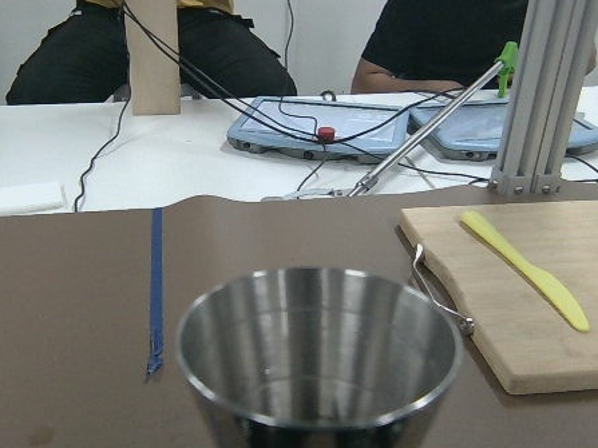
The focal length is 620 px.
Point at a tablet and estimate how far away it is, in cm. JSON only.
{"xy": [280, 125], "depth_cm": 107.8}
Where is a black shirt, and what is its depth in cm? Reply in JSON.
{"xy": [447, 24], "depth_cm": 148.5}
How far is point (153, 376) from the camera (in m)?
0.42
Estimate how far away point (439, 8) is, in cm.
148.0
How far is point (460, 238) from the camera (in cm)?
55.7
